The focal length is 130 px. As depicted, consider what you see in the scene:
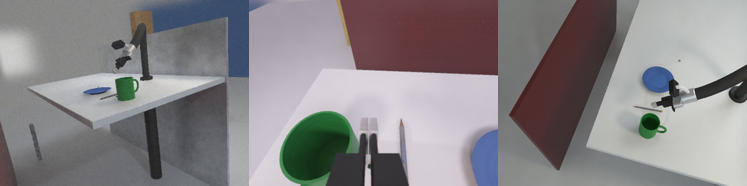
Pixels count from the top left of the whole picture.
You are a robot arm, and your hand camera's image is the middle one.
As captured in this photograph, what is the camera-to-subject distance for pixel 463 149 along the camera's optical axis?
211mm

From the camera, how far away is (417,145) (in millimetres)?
222

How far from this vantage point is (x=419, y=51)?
1.957 ft

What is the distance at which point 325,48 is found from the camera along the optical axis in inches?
79.78

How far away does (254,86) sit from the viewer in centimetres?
157.6

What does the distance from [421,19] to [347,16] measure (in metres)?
0.29

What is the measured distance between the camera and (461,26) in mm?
492

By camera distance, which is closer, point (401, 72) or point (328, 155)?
point (328, 155)

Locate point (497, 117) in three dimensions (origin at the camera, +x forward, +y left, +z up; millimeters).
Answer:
(243, -233, -46)

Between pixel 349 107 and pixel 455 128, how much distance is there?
21.2cm

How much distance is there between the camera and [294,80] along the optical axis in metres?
1.58

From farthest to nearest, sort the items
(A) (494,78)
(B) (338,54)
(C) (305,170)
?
(B) (338,54)
(A) (494,78)
(C) (305,170)

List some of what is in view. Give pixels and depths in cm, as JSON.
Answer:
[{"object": "mug", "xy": [316, 147], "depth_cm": 20.8}, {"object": "pencil", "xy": [403, 147], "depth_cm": 21.4}]

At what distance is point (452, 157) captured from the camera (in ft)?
0.68

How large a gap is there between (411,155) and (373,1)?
20.45 inches

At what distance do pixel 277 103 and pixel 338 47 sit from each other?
3.793ft

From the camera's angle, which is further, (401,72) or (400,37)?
(400,37)

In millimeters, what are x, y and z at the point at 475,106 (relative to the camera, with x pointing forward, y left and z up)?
(261, -206, -28)
